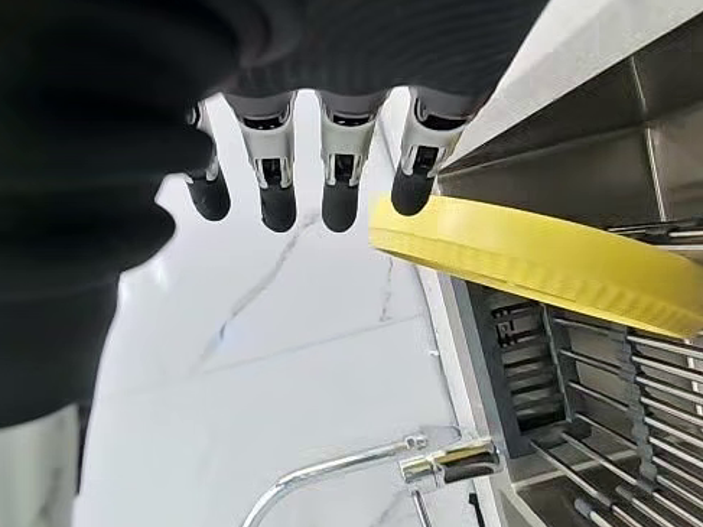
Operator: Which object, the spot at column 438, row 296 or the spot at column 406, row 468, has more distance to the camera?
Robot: the spot at column 438, row 296
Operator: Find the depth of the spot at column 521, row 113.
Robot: ~273 millimeters
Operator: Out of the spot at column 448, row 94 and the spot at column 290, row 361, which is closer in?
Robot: the spot at column 448, row 94
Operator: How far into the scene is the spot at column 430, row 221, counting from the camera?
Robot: ~255 millimeters
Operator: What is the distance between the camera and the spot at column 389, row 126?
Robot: ~554 millimeters
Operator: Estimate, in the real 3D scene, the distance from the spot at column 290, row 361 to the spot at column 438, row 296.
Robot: ~206 millimeters
